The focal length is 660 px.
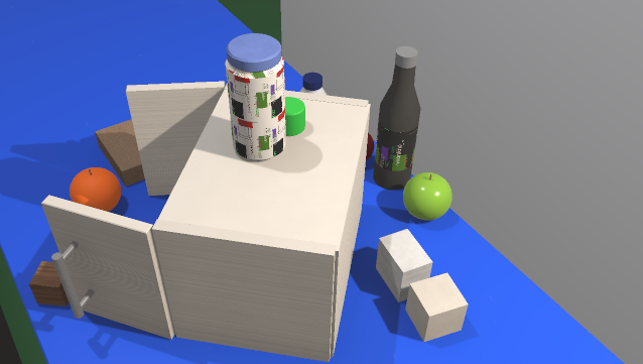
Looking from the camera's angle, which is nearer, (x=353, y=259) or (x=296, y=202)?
(x=296, y=202)

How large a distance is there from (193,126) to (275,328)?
1.059 ft

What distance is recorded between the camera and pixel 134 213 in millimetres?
984

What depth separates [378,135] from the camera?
3.238 feet

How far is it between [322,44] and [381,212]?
0.97m

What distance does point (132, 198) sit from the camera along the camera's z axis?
100.8 centimetres

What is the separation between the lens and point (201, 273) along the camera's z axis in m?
0.73

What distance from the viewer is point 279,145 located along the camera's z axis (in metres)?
0.77

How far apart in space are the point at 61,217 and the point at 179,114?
24.8 cm

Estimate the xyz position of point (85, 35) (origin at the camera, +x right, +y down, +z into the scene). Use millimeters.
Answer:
(-488, -302, 1364)

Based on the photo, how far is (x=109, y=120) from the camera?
1.15m

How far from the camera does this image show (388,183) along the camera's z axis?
102.4cm

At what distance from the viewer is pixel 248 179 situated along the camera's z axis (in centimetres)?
75.2

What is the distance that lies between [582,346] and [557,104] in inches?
20.76

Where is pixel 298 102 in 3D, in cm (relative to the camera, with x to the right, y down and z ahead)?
(-2.8, -9.8, 80.9)
